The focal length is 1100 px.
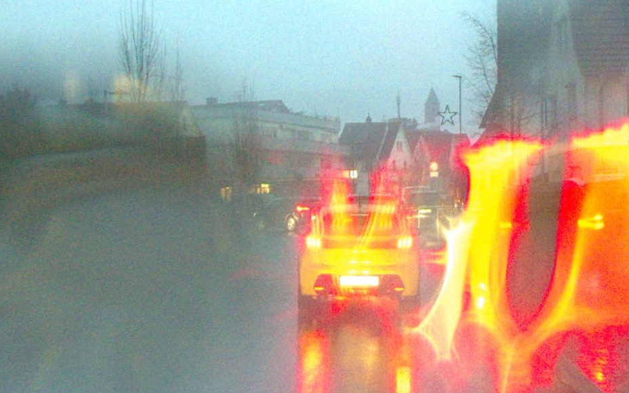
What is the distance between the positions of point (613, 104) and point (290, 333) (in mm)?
24768

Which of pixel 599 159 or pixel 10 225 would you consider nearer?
pixel 10 225

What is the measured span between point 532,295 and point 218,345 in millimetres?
6847

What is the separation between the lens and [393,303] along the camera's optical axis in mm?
14491

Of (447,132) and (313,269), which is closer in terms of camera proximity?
(313,269)

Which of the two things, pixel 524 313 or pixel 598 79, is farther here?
pixel 598 79

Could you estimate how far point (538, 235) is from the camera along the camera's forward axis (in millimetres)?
16945

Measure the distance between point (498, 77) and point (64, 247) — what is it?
362 inches

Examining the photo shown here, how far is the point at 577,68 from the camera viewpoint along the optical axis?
36.2m

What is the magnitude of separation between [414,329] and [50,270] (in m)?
6.91

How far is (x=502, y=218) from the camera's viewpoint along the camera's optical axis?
17.1m

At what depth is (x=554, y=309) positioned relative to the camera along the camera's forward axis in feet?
48.1

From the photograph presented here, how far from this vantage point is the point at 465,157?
7693 cm

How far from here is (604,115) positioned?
113 ft

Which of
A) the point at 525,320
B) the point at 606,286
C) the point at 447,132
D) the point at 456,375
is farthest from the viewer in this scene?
the point at 447,132

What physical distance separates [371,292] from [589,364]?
16.1ft

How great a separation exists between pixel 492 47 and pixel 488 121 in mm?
1445

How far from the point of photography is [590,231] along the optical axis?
55.5 feet

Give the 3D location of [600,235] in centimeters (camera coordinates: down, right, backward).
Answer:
(58, 446, -1689)

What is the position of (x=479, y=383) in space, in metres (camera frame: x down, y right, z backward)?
(1.48, 1.38, -9.06)

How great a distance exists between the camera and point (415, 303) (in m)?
14.6

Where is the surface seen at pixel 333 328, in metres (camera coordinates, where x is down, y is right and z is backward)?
(1.66, 0.25, -14.49)

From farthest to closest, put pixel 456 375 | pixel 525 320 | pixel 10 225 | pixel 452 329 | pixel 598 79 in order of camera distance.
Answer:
pixel 598 79 > pixel 10 225 > pixel 525 320 > pixel 452 329 > pixel 456 375
